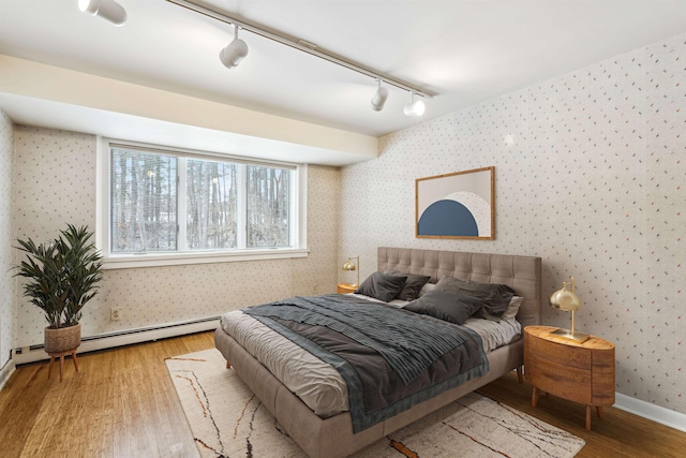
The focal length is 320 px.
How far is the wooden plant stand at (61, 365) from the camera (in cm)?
291.2
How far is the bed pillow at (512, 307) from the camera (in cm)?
290.6
